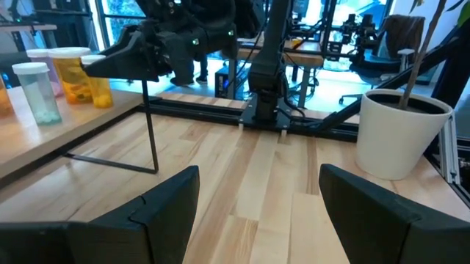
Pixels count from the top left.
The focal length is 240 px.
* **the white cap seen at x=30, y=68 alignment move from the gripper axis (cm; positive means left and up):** 21, 4
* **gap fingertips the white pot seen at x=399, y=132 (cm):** 35
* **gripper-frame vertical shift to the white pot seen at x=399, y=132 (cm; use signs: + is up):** -7
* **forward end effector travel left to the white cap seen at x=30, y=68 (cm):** 14
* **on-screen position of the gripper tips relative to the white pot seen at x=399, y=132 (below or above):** below
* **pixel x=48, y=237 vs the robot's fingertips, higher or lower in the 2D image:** lower
